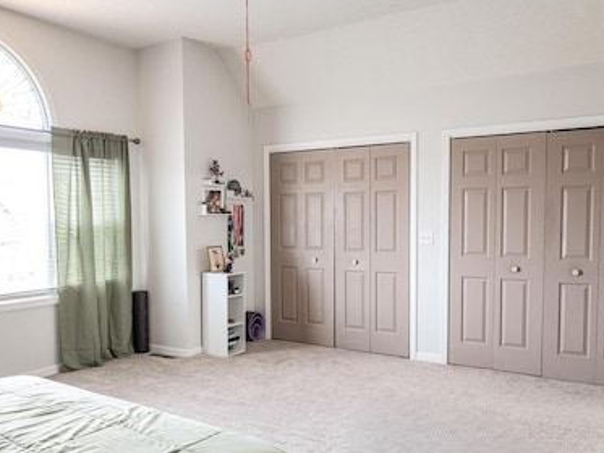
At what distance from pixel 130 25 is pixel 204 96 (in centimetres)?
97

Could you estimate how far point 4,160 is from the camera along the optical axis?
4.33m

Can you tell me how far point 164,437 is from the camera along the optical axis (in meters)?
1.66

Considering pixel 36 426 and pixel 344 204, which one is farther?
pixel 344 204

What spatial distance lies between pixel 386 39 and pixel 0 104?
318 cm

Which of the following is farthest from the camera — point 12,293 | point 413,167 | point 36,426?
point 413,167

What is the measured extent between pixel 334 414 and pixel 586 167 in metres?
2.74

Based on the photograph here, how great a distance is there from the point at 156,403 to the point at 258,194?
2828mm

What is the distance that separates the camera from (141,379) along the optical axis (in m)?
4.45

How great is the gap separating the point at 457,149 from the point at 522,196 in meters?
0.66

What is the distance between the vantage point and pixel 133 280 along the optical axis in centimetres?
536

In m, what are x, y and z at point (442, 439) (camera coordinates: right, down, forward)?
(0.81, 1.24, 3.42)

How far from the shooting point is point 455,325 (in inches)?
205

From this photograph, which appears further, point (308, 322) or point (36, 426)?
point (308, 322)

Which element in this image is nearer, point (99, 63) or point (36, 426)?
point (36, 426)

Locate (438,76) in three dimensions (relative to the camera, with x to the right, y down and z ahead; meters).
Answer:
(1.15, -1.28, 5.19)

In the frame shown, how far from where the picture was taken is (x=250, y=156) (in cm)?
614

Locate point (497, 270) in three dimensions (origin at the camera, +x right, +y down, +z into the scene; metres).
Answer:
(1.61, 0.38, 5.02)

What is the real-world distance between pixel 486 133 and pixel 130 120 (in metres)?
3.16

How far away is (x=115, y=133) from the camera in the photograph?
17.0ft

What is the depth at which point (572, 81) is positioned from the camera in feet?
15.7

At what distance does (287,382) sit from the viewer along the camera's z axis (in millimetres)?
4504

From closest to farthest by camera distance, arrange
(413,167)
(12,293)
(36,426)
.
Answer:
1. (36,426)
2. (12,293)
3. (413,167)
